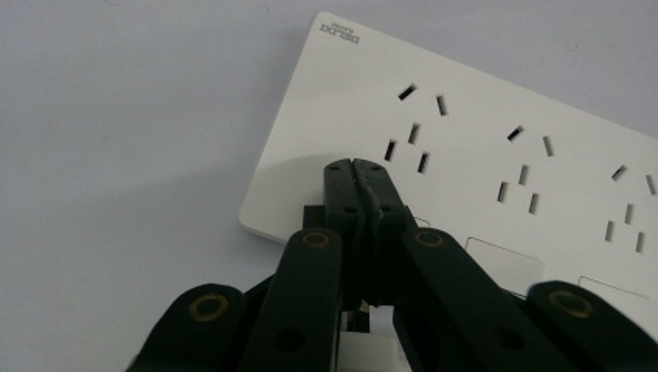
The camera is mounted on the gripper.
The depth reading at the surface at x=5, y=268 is 5 in.
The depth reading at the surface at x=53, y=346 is 5 in.
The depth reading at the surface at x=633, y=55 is 7 in.
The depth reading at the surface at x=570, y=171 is 5 in.
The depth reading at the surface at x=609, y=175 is 5 in.
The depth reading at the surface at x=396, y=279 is 3 in.
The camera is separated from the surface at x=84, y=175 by 5 in.
